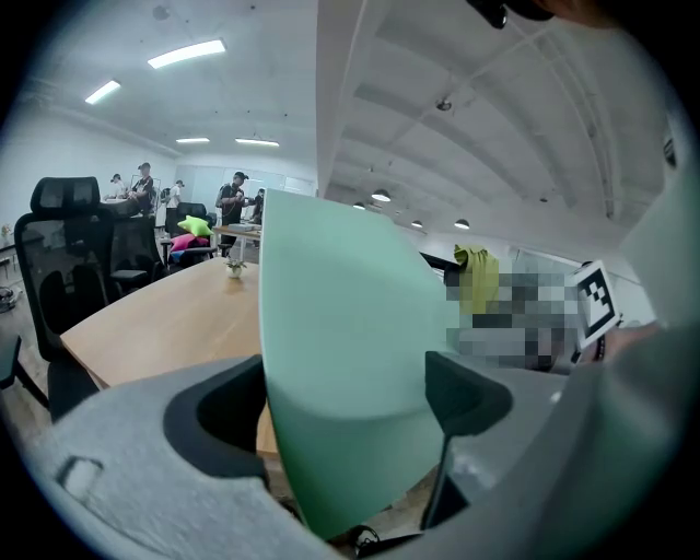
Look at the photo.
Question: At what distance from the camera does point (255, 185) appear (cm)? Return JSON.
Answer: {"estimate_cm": 442.1}

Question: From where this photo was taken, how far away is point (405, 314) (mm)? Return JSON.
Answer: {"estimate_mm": 118}

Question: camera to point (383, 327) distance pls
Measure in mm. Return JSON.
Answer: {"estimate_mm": 107}

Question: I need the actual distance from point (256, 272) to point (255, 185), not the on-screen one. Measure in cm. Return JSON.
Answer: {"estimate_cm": 529.5}

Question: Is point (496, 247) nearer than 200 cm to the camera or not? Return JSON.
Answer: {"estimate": false}

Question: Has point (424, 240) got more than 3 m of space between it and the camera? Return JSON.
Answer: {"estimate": true}

